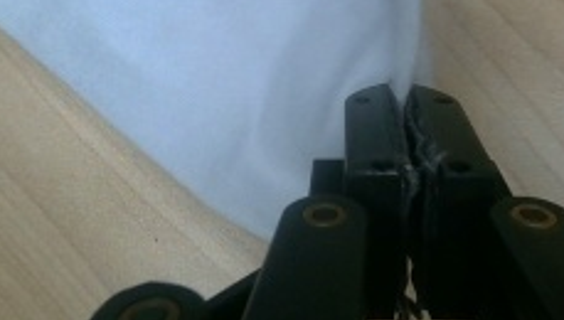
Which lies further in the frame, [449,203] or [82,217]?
[82,217]

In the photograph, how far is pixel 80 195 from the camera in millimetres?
146

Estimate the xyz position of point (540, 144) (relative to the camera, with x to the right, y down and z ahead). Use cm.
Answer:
(6.9, -0.4, 13.6)

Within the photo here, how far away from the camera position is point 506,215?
7.1 cm

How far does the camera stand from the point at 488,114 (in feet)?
0.450

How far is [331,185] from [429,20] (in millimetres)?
75

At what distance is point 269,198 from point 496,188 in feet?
0.212

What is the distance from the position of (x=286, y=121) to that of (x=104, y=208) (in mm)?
55

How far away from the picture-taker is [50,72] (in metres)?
0.146

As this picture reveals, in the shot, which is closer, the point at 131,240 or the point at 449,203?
the point at 449,203

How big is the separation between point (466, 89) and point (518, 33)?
21 mm

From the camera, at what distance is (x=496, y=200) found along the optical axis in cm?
7.5

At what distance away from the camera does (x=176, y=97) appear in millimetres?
142

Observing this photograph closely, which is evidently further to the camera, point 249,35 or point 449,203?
point 249,35

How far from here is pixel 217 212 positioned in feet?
0.471

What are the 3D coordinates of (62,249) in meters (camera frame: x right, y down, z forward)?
(-0.056, 0.023, 0.147)

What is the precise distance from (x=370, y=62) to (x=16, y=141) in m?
0.095

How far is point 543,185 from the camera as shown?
0.137 meters

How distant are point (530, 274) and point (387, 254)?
25 millimetres

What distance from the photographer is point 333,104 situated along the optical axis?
0.123 meters

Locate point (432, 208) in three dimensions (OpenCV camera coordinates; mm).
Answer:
(22, 7, 78)
